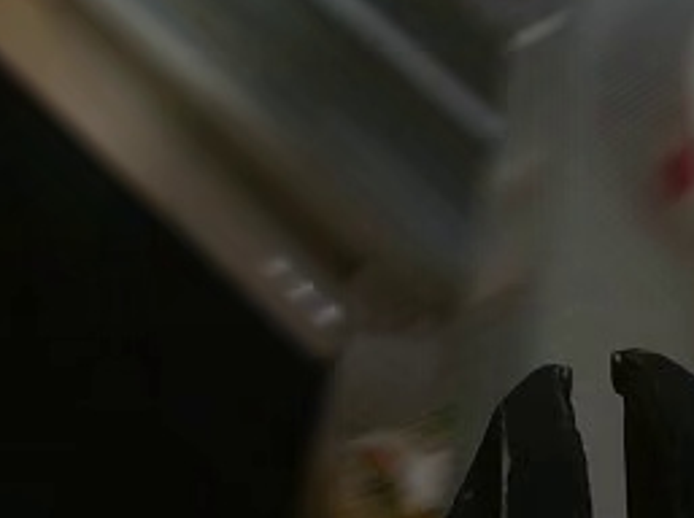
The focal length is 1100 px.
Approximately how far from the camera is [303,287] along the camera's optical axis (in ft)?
3.028

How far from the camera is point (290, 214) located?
88.1cm

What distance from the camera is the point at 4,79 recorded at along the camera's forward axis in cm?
97.9

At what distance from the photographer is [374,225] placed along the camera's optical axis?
83.7cm

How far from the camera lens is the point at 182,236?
95.9cm

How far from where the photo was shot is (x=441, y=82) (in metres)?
0.745

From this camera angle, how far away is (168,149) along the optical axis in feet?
3.034

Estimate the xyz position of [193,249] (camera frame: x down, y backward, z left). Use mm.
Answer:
(-9, -958, 126)

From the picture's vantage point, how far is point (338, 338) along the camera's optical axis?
91.1 cm

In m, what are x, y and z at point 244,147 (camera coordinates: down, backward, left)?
(-0.088, -0.868, 0.077)

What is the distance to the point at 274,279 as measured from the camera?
933mm

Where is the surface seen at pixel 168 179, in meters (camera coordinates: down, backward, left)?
(-0.068, -0.946, 0.146)
